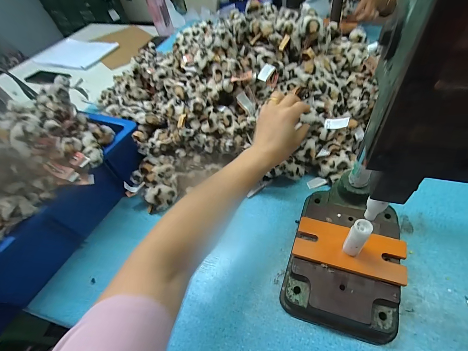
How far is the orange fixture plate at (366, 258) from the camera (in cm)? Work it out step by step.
Endpoints: (294, 240), (407, 271)
Real size ≈ 18.0 cm
Size in the image = √((407 - 294)² + (271 - 240)²) = 117 px
Focal length ≈ 230 px
Depth = focal length · real size / size in the image = 230 · 18.0 / 117 = 35.4 cm
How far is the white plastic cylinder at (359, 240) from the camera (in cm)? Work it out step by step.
Endpoints: (366, 219), (348, 255)
Real size ≈ 5.7 cm
Size in the image = √((366 - 348)² + (255 - 219)²) = 40 px
Depth = focal length · real size / size in the image = 230 · 5.7 / 40 = 32.8 cm
